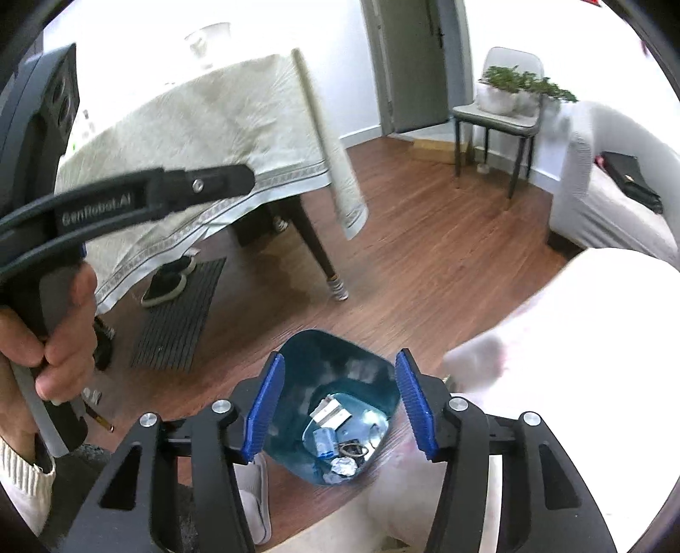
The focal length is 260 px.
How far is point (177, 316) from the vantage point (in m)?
0.94

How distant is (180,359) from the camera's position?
79.5cm

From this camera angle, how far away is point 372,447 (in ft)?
1.71

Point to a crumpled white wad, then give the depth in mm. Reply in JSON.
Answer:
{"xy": [342, 468], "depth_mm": 469}

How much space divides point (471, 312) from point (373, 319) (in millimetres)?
306

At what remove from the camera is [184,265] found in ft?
3.61

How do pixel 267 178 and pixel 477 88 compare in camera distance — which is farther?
pixel 477 88

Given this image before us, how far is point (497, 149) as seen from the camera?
1239 millimetres

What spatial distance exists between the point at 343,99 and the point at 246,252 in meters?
1.40

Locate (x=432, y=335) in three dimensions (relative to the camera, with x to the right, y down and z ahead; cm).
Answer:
(26.7, 13.7, 70.7)

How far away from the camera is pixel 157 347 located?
2.794ft

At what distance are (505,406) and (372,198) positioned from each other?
124.1 centimetres

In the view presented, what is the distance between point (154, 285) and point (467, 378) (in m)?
1.30

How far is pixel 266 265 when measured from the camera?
104.0 cm

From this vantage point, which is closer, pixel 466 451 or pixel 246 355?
pixel 466 451

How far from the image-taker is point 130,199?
61mm

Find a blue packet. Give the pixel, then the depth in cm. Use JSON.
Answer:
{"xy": [323, 443], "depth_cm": 53.7}

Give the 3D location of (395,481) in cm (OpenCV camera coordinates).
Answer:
(5.3, 18.3, 19.3)

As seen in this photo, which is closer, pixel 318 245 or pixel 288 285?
pixel 318 245
